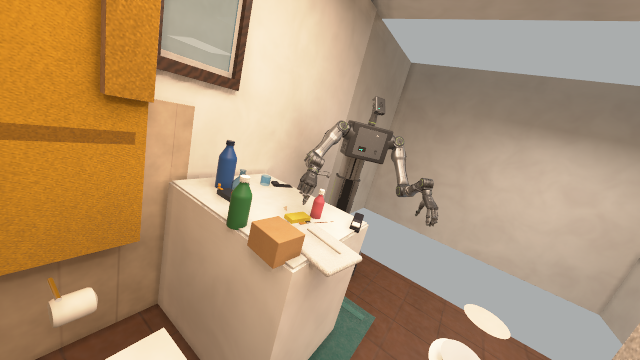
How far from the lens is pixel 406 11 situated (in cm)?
232.7

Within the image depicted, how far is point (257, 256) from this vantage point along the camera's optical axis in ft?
3.180

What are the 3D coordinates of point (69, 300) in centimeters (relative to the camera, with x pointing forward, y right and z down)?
(83.9, -89.2, 42.9)

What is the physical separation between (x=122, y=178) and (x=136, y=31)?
0.601m

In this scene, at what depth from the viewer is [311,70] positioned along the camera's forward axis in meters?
1.966

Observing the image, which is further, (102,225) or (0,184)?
(102,225)

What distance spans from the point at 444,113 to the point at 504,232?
1916 mm

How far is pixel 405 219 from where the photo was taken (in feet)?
13.346

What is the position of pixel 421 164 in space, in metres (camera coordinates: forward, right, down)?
(3.856, 1.661, -0.254)

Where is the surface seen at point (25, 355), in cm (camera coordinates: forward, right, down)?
(108.7, -135.8, 80.9)

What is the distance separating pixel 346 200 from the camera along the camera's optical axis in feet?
7.594

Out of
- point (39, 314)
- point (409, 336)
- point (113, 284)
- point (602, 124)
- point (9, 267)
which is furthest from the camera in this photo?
point (602, 124)

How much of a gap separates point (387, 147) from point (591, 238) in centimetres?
302.6

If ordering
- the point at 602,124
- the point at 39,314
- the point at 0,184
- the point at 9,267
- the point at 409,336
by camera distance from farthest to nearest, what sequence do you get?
the point at 602,124 > the point at 409,336 > the point at 39,314 > the point at 9,267 > the point at 0,184

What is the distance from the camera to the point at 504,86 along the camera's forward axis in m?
3.201

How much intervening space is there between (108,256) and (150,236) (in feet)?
0.641

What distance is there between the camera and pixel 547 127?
300.1cm

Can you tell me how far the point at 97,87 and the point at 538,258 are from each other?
4600mm

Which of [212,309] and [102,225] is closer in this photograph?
[102,225]

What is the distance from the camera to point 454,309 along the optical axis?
2.277 m

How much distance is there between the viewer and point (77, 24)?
786 mm

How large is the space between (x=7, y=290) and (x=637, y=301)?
491.1cm
